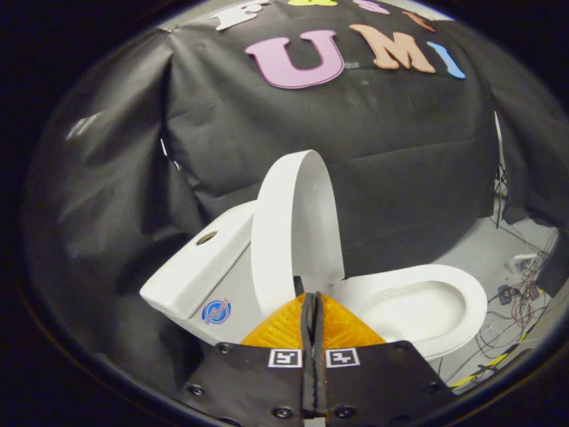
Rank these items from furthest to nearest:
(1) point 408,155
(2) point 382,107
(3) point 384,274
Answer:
(1) point 408,155, (2) point 382,107, (3) point 384,274

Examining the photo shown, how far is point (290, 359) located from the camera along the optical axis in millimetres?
58

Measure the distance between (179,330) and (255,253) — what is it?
16.86 inches

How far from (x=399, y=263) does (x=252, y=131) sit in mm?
866

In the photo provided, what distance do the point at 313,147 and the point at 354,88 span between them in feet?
0.906

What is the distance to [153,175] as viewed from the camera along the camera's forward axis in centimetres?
43.2

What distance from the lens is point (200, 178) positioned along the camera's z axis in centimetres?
58.8

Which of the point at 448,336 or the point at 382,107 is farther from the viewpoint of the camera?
the point at 382,107

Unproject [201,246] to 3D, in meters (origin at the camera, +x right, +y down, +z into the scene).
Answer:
(-0.147, 0.063, 0.313)

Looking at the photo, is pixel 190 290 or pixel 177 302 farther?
pixel 190 290

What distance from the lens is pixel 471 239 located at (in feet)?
2.393

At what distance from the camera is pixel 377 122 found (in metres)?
0.516

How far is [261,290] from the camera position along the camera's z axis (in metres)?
0.131

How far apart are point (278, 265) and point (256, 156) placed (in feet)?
1.759

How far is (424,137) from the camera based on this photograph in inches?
20.33

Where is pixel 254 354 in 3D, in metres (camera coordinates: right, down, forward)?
(-0.016, 0.068, 0.062)

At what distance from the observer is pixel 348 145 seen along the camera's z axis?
1.836ft
